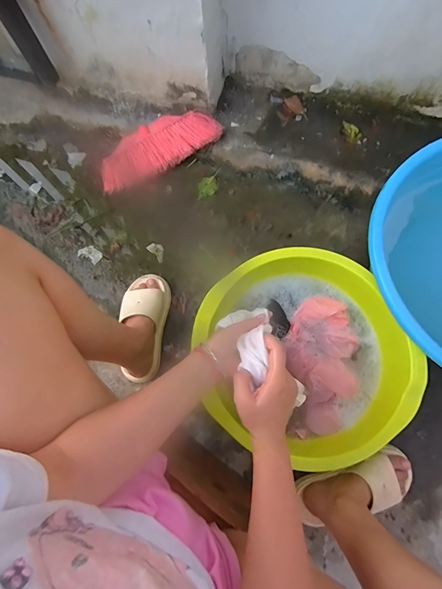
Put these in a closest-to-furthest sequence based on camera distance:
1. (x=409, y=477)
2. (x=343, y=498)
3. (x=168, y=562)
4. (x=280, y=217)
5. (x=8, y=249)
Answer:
(x=168, y=562) < (x=8, y=249) < (x=343, y=498) < (x=409, y=477) < (x=280, y=217)

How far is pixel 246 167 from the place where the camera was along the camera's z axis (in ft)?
2.88

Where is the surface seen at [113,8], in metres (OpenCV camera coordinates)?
(-0.222, -0.588, 0.681)

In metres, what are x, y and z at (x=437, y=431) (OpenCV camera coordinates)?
(0.460, 0.291, 0.701)

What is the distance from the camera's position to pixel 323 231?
838 mm

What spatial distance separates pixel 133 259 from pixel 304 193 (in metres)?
0.47

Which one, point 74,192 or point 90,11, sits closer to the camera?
point 90,11

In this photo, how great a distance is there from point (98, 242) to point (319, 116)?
673 mm

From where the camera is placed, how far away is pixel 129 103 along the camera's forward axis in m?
0.91

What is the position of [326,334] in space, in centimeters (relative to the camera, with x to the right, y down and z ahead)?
(22.1, 8.3, 69.0)

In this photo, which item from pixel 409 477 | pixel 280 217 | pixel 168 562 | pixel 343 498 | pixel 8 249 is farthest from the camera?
pixel 280 217

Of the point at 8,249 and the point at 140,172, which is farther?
the point at 140,172

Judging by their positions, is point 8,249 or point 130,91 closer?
point 8,249

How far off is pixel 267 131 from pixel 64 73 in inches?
21.43

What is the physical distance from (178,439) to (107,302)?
1.185 ft

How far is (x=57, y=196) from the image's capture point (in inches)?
35.21

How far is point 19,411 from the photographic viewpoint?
1.149ft

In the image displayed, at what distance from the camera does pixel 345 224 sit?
0.85m

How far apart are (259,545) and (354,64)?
969mm

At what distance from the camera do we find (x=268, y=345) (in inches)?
16.36

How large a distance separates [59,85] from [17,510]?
989 millimetres

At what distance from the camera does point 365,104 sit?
2.822 ft

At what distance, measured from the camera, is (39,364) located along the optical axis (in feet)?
1.22
